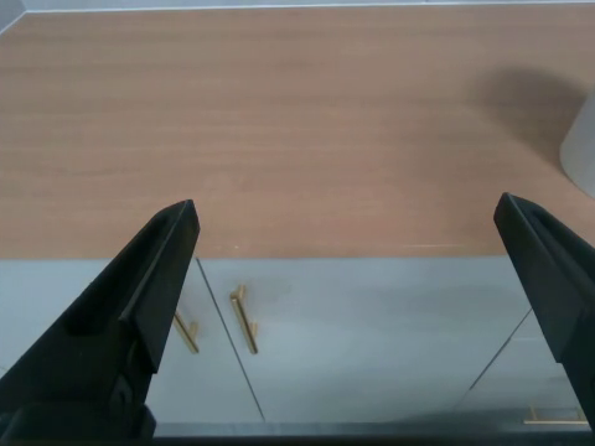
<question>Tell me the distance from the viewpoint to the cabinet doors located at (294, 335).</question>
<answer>60.6 cm</answer>
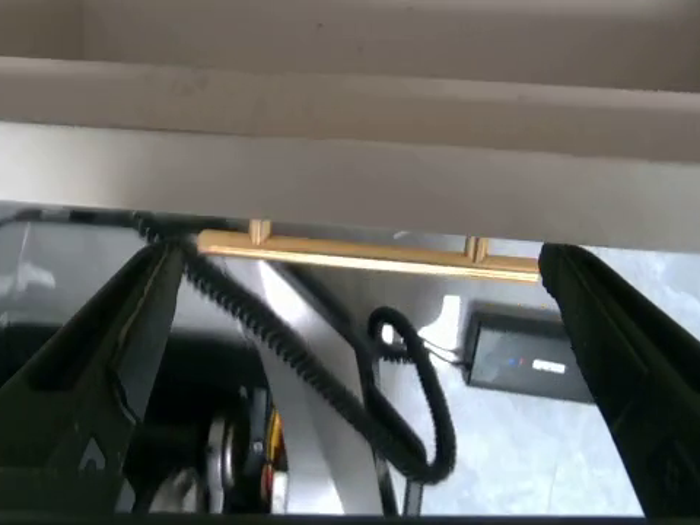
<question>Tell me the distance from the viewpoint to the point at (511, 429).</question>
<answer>75.8 cm</answer>
